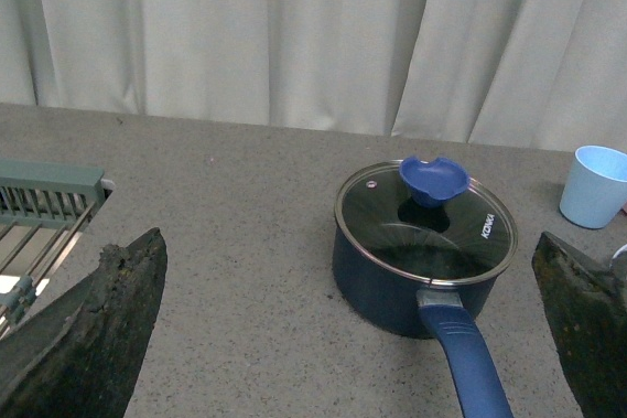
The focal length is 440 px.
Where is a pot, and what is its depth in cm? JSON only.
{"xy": [418, 285], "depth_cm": 35.4}
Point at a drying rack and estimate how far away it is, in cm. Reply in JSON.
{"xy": [23, 213], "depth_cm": 61.7}
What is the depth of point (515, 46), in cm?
61.0
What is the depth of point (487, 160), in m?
0.68
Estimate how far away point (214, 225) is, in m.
0.52
